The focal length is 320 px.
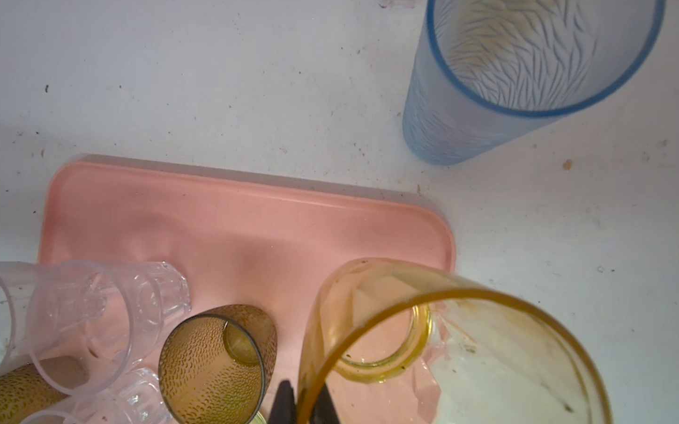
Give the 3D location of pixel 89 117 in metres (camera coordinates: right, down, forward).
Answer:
(-0.256, -0.091, 0.292)

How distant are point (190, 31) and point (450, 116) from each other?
26.5cm

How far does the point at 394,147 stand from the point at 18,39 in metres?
0.414

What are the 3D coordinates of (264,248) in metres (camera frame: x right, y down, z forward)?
(-0.068, 0.030, 0.272)

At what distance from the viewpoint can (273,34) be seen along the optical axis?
0.939ft

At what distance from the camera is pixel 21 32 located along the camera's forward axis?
0.990ft

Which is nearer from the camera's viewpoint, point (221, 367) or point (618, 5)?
point (618, 5)

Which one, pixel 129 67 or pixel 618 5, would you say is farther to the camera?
pixel 129 67

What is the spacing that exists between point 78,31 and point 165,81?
0.385 ft

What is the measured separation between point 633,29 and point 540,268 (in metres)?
0.169

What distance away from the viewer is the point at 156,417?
0.815 feet

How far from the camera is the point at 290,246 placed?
27.1 cm

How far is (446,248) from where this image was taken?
0.868 feet

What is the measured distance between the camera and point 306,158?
27.8 cm

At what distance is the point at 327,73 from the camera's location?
0.282m

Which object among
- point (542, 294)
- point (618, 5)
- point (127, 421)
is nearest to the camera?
point (618, 5)

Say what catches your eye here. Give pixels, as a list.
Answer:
- orange glass (474, 376)

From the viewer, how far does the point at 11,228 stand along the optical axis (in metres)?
0.289
